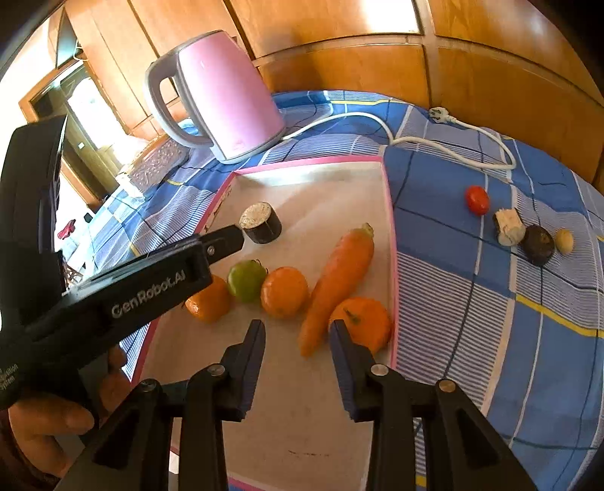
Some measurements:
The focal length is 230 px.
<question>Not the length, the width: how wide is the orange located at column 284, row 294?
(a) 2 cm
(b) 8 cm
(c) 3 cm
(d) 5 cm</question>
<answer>(c) 3 cm</answer>
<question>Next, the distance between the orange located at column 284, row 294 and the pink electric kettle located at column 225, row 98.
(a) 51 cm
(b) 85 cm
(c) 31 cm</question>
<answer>(c) 31 cm</answer>
